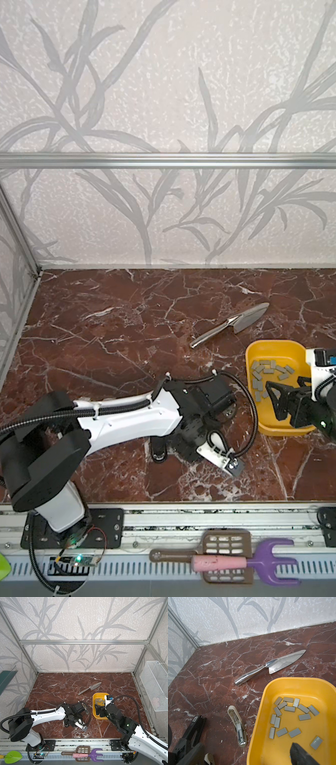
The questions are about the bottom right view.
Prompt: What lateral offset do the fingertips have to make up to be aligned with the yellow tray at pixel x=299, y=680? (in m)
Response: 0.145 m right

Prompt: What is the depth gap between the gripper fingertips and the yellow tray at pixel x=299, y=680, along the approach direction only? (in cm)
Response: 18.9 cm

